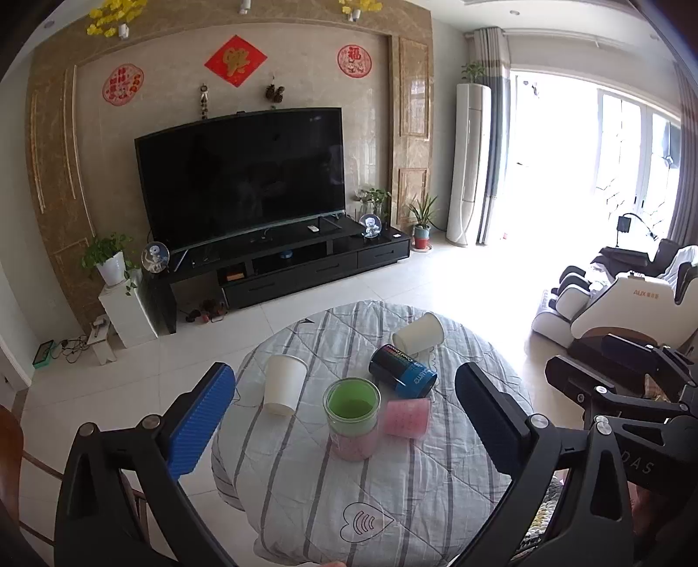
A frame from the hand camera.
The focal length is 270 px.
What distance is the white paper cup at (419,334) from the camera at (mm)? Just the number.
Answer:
499
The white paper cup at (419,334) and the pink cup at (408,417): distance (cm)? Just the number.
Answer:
18.5
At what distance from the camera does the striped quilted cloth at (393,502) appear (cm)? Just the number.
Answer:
27.9
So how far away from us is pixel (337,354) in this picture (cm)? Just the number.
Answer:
52.9
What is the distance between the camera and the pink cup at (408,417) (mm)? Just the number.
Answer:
352
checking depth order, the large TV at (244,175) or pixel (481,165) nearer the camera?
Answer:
large TV at (244,175)
